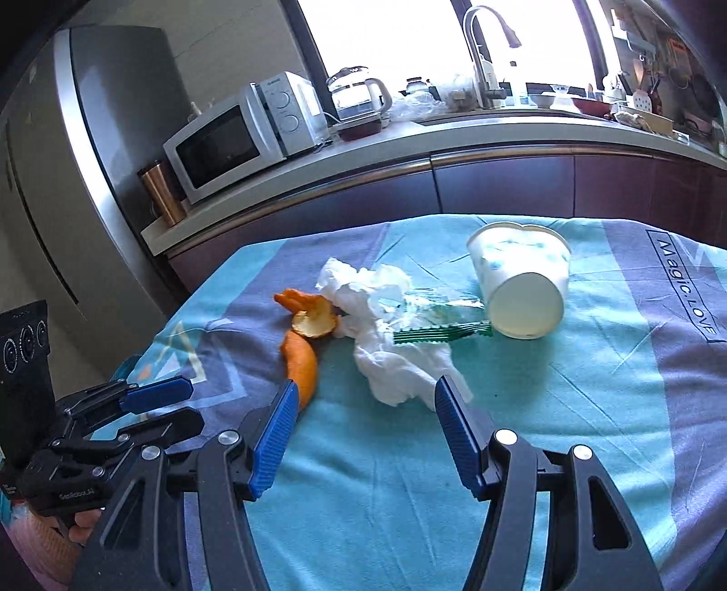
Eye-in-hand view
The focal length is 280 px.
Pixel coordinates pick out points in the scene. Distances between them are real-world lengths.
How far are the spot at pixel (x=274, y=485) and the spot at pixel (x=535, y=190) from each other?
The segment joining the spot at pixel (x=274, y=485) and the spot at pixel (x=535, y=190) has a length of 661 mm.
From this vantage point, how far off is the spot at pixel (x=535, y=190)?
The range from the camera to the spot at pixel (x=535, y=190) is 480 mm.
Depth of the spot at pixel (x=255, y=444) from the viewer?
In camera coordinates, the spot at pixel (x=255, y=444) has a depth of 76 mm.
As seen in the photo, which lies farther from the camera: the spot at pixel (x=314, y=393) or the spot at pixel (x=205, y=295)?
Comparing the spot at pixel (x=314, y=393) with the spot at pixel (x=205, y=295), the object at greater depth is the spot at pixel (x=205, y=295).
What's the distance from my viewpoint to the spot at pixel (x=520, y=172)?
From the viewpoint of this photo, the spot at pixel (x=520, y=172) is 460 mm away.
Along the viewing direction, how far away is the spot at pixel (x=418, y=369)?
From where the picture was taken, the spot at pixel (x=418, y=369) is about 151 mm away.
Depth estimate for the spot at pixel (x=274, y=485), please.
The camera sees the spot at pixel (x=274, y=485) at a depth of 143 mm.
